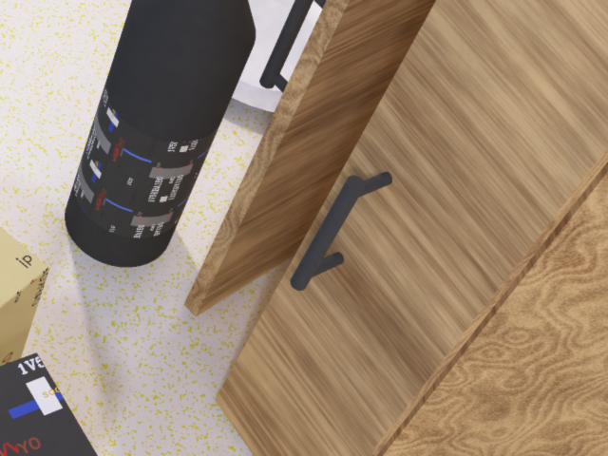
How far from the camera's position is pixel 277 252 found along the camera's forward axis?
42.11 inches

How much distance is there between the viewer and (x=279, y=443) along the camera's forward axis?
949mm

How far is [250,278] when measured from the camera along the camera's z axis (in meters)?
1.070

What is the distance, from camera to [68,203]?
104.7 cm

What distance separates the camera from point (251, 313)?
1.064 m

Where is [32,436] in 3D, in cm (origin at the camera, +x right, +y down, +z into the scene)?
(-14.6, 11.2, 71.3)

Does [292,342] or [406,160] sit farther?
[292,342]

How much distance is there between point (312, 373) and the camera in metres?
0.889

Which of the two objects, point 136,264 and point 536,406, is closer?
point 536,406

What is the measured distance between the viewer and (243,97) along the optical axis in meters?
1.179

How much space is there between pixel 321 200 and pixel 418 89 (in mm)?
336

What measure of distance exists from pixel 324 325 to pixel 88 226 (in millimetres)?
251

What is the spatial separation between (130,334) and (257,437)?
0.130 metres

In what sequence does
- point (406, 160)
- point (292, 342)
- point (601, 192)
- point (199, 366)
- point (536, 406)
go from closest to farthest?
1. point (601, 192)
2. point (406, 160)
3. point (536, 406)
4. point (292, 342)
5. point (199, 366)

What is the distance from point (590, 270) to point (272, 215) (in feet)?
1.049

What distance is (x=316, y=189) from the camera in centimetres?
101.8

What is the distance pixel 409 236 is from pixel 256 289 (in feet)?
1.090

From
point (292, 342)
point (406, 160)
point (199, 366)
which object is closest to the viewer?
point (406, 160)

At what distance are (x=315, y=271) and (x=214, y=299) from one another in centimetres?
24.8

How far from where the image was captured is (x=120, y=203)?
990 mm

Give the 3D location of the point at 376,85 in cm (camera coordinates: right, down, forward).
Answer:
(5.1, -10.0, 93.7)

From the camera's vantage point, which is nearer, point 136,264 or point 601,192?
point 601,192

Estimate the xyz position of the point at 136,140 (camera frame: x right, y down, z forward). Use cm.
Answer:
(-11.8, -6.2, 93.7)
